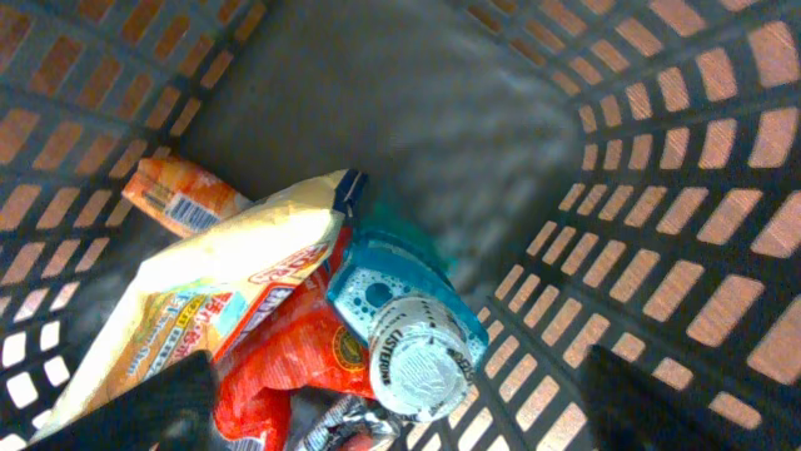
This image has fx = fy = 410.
Question: Scanning the picture right to left like Arabic text, which would you reach first, the bottle @ (402, 308) or the barcode @ (188, 212)?
a) the bottle b) the barcode
Answer: a)

Question: If a line-scan sensor read this frame column by column starting from the left edge, which would it capture first, the bottle @ (402, 308) or the barcode @ (188, 212)?
a) the barcode b) the bottle
Answer: a)

Question: Is it correct to say that the barcode @ (188, 212) sits nearer to the camera than the bottle @ (402, 308)?
a) yes b) no
Answer: b)

